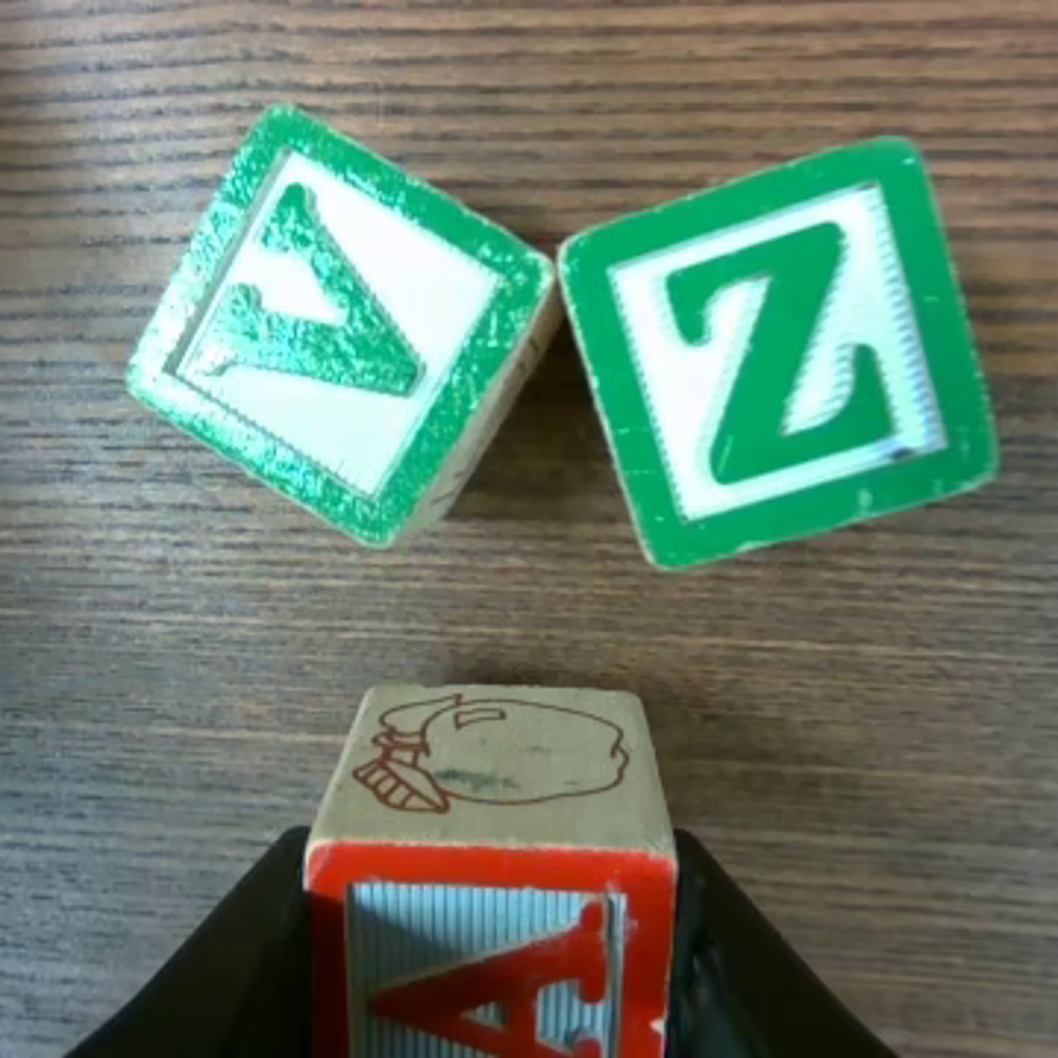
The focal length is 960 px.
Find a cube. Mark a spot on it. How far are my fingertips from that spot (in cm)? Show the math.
Where the fingertips would meet: at (488, 875), depth ≈ 9.5 cm
Cube: at (765, 307), depth ≈ 8.0 cm
Forward = object depth - fingertip depth = 8.0 - 9.5 = -1.5 cm
Right of the fingertips ≈ 2.3 cm
Down from the fingertips ≈ -5.3 cm
Distance = sqrt(forward^2 + right^2 + down^2) = sqrt((-1.5)^2 + 2.3^2 + (-5.3)^2) = 6.0 cm
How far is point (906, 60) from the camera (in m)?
0.105
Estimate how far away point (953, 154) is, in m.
0.105
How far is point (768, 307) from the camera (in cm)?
8.0
